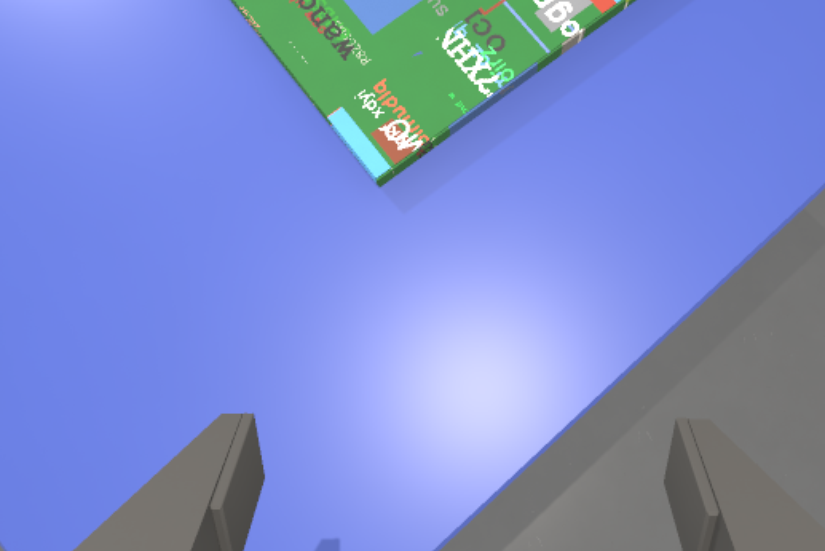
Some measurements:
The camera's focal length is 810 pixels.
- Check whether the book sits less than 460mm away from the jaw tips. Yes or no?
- Yes
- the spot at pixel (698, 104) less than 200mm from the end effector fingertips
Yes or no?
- No
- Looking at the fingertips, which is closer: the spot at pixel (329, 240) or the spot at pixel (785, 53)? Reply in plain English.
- Checking the spot at pixel (329, 240) against the spot at pixel (785, 53), the one nearer my gripper is the spot at pixel (329, 240).
